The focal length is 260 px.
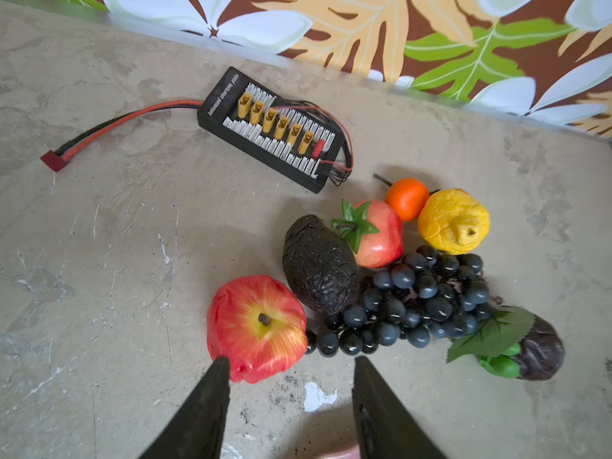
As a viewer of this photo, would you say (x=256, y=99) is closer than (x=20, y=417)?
No

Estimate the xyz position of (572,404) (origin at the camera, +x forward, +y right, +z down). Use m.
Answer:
(0.300, 0.288, 0.178)

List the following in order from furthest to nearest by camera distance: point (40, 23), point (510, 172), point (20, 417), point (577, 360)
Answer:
point (510, 172)
point (577, 360)
point (40, 23)
point (20, 417)

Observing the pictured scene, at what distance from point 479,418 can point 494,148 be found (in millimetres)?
316

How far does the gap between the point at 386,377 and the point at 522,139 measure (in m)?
0.388

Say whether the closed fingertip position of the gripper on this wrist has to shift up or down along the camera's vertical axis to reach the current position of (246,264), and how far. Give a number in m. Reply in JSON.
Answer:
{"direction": "up", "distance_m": 0.020}

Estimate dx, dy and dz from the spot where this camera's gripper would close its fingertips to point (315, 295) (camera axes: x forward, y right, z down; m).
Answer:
(0.094, 0.012, -0.004)

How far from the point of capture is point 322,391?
0.222 metres

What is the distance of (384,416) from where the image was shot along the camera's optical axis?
0.069 m

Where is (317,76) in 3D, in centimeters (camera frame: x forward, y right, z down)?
(31.5, 1.3, -17.6)

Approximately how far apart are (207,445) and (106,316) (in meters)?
0.169

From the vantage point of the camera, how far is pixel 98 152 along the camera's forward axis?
215 millimetres

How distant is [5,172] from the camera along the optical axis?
19.0cm

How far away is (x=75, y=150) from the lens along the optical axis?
8.03 inches

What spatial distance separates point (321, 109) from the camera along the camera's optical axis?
0.896ft

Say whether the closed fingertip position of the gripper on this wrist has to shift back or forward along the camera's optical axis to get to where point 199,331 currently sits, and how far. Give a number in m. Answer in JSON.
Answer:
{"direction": "forward", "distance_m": 0.109}

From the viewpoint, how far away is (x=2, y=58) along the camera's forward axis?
21.0 centimetres

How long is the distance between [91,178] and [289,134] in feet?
0.585

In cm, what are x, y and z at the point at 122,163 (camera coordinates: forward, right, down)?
(21.9, -16.4, -5.5)

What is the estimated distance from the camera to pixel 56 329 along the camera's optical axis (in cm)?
17.6

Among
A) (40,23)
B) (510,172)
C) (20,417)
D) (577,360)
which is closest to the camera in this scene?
(20,417)

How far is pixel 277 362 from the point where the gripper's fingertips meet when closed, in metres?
0.068

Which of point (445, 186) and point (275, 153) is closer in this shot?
point (275, 153)

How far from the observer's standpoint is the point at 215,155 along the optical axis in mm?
247

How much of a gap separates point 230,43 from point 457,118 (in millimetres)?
318

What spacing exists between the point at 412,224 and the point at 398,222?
0.226 ft

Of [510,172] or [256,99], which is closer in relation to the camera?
[256,99]
